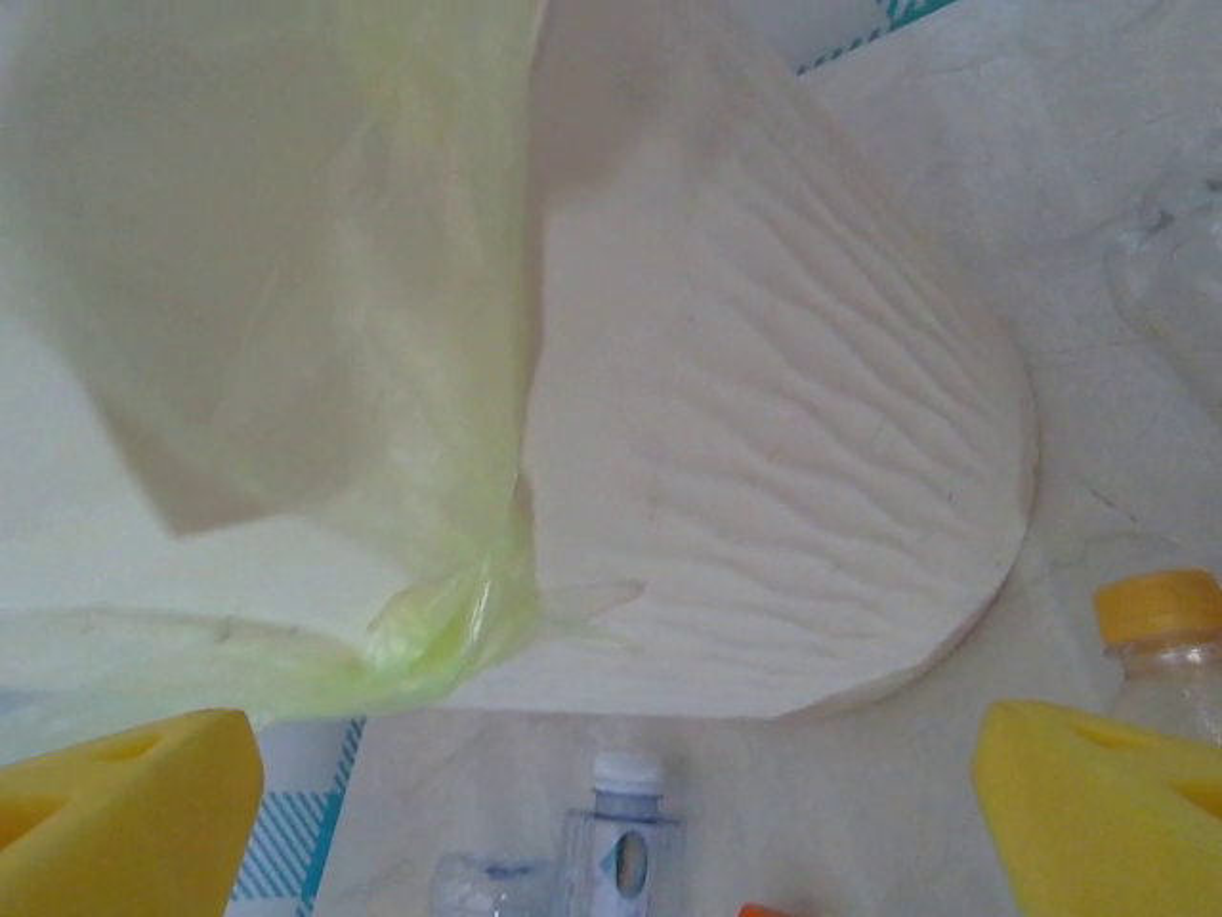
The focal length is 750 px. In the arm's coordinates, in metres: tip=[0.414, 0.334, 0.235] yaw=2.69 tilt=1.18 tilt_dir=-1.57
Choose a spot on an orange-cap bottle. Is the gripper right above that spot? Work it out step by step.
Orange-cap bottle: pixel (1159, 619)
Going straight down, the gripper lands at: (1157, 826)
Offset right in the image ≈ 0.028 m
Offset up in the image ≈ 0.046 m
Image right, in the arm's axes = (cos(yaw), sin(yaw)) = (cos(2.69), sin(2.69)) = (-0.900, 0.436)
Image up, in the arm's axes = (-sin(yaw), cos(yaw)) = (-0.436, -0.900)
Move = offset right · image right + offset up · image up = 0.028 · (-0.900, 0.436) + 0.046 · (-0.436, -0.900) = (-0.045, -0.029) m
Goal = tip + move = (0.414, 0.334) + (-0.045, -0.029) = (0.369, 0.305) m
Distance to move = √((-0.045)² + (-0.029)²) = 0.054 m
Lined up (within 0.02 m)? 0.054 ≥ 0.02, so no
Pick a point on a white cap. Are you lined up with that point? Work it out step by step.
White cap: pixel (621, 772)
Going straight down, the gripper lands at: (1157, 826)
Offset right in the image ≈ -0.190 m
Offset up in the image ≈ 0.031 m
Image right, in the arm's axes = (cos(yaw), sin(yaw)) = (cos(2.69), sin(2.69)) = (-0.900, 0.436)
Image up, in the arm's axes = (-sin(yaw), cos(yaw)) = (-0.436, -0.900)
Move = offset right · image right + offset up · image up = -0.190 · (-0.900, 0.436) + 0.031 · (-0.436, -0.900) = (0.157, -0.111) m
Goal = tip + move = (0.414, 0.334) + (0.157, -0.111) = (0.571, 0.223) m
Distance to move = √(0.157² + (-0.111)²) = 0.192 m
Lined up (within 0.02 m)? 0.192 ≥ 0.02, so no
